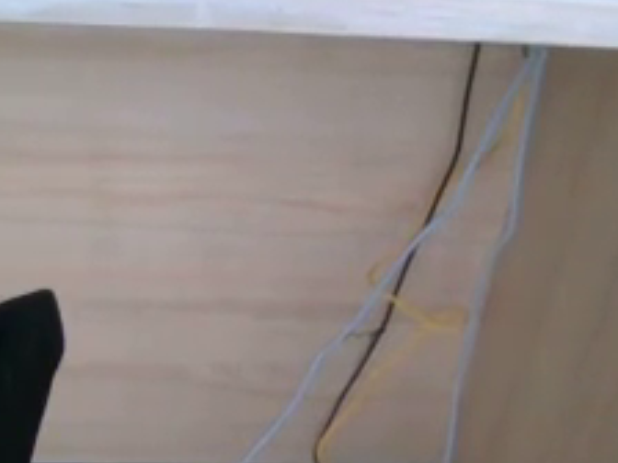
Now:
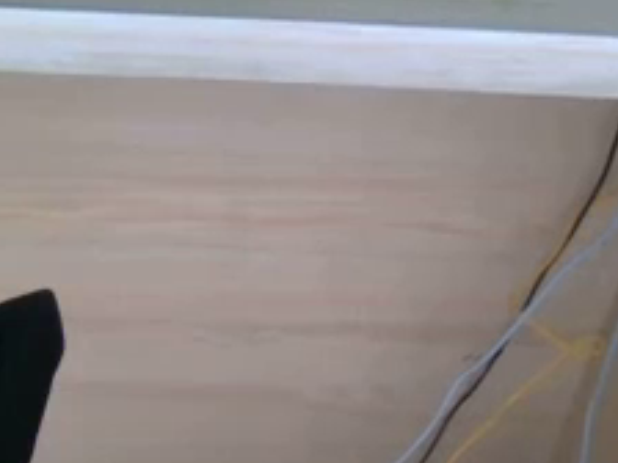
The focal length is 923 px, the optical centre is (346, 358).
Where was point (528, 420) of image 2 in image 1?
[419, 399]
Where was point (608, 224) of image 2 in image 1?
[467, 200]
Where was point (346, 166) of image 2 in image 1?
[202, 142]
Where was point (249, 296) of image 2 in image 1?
[125, 273]
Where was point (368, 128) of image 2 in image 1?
[219, 103]
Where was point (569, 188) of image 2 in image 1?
[428, 164]
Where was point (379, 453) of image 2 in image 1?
[276, 432]
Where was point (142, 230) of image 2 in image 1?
[9, 206]
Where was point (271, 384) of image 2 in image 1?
[159, 362]
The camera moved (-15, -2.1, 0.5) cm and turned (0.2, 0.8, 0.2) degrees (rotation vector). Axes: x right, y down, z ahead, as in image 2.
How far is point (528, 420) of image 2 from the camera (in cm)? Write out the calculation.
Same point in image 1: (419, 399)
Lens distortion: small
With the camera's turn undone = (419, 399) rotated by (-0.2, -0.8, -0.2) degrees = (406, 402)
Disparity in x = 406 - 528 = -122 px
Pixels from centre = 406 - 346 = 60 px
Depth = (focal length × move right - pixels from centre × move ahead) / disparity = (923 × (-15) - 60 × 0.5) / (-122) = (-13845 - 30) / (-122) = -13875 / (-122) = 113.7 cm
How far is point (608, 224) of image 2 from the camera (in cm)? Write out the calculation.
Same point in image 1: (467, 200)
Lens distortion: small
With the camera's turn undone = (467, 200) rotated by (-0.2, -0.8, -0.2) degrees = (453, 203)
Disparity in x = 453 - 608 = -155 px
Pixels from centre = 453 - 346 = 107 px
Depth = (focal length × move right - pixels from centre × move ahead) / disparity = (923 × (-15) - 107 × 0.5) / (-155) = (-13845 - 53.5) / (-155) = -13898.5 / (-155) = 89.7 cm
